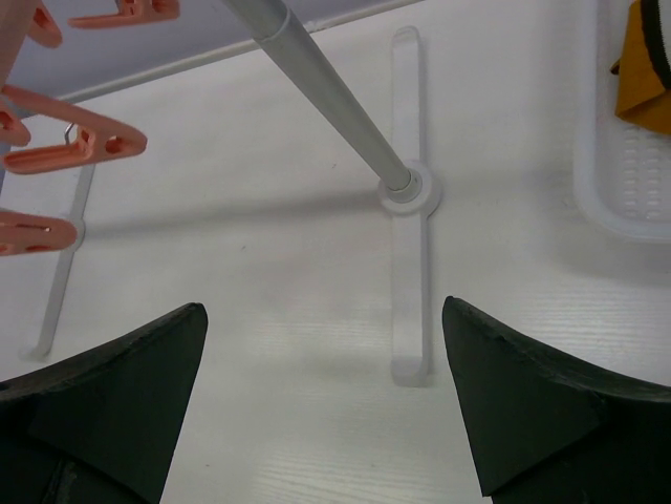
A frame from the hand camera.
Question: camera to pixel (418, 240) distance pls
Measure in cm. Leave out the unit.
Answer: 39.1

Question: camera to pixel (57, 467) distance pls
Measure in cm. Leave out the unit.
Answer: 7.1

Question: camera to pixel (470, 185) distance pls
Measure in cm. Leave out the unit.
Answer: 40.5

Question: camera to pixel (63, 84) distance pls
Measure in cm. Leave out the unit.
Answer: 70.0

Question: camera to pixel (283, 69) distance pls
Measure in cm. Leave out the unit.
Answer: 22.4

